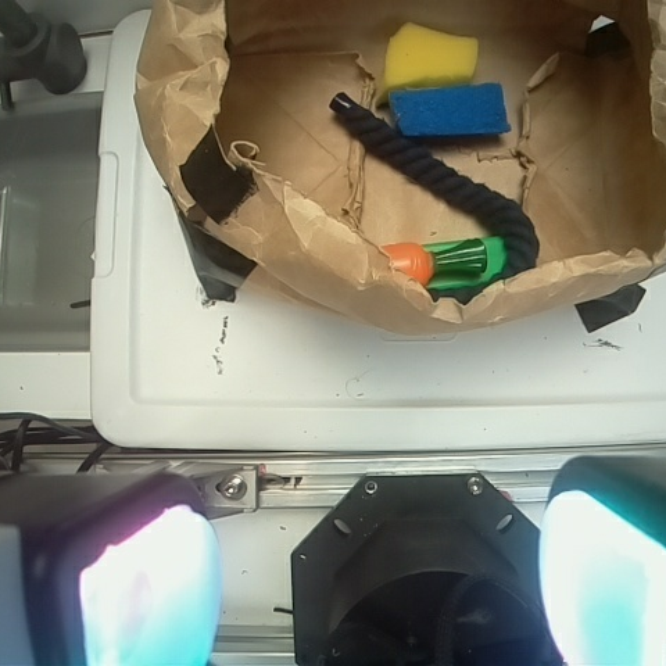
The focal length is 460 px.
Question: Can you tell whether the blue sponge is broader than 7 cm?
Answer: nope

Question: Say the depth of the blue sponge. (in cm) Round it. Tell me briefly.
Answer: Depth: 26 cm.

